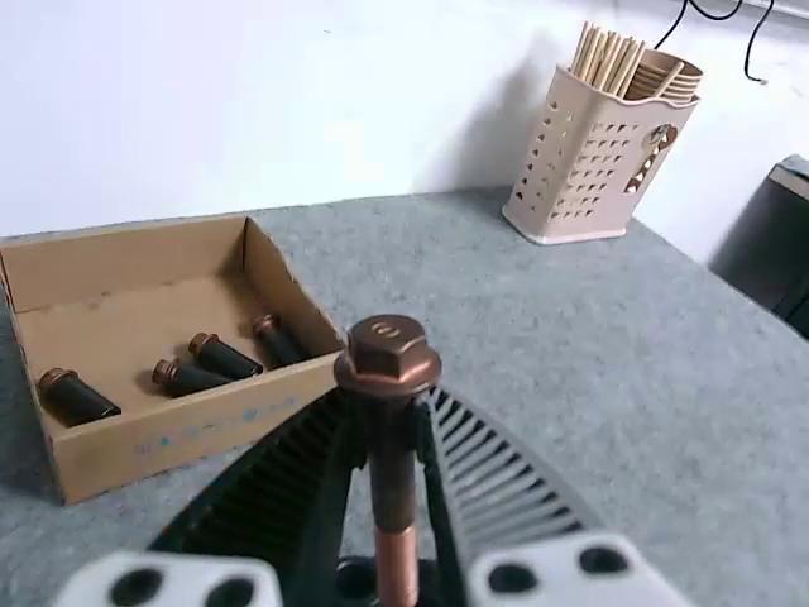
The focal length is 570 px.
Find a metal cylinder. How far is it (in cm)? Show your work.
Position in the image: (77, 404)
Opposite edges: (61, 419), (88, 386)
Apparent size = sqrt((88 - 61)**2 + (419 - 386)**2) = 43 px
Actual size ~ 2.2 cm
Depth = focal length * actual size / apparent size = 570 * 2.2 / 43 = 29.2 cm
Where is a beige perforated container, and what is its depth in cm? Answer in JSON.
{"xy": [599, 144], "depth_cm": 53.5}
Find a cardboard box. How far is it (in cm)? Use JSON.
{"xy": [105, 302], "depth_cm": 38.1}
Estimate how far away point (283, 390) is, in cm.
31.5
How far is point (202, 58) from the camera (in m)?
0.416
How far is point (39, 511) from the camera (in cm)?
26.7
